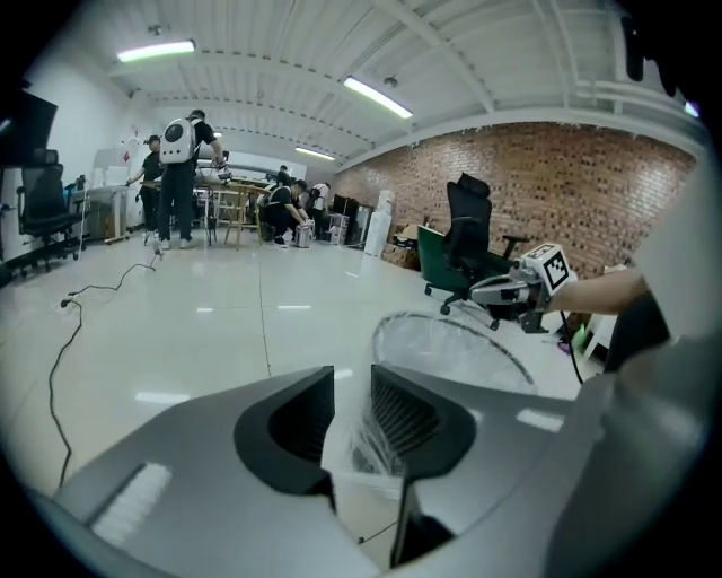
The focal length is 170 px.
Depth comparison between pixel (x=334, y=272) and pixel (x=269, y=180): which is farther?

pixel (x=269, y=180)

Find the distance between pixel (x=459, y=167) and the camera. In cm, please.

204

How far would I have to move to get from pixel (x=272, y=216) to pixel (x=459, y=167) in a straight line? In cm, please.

294

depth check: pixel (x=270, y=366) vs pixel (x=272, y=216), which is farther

pixel (x=272, y=216)

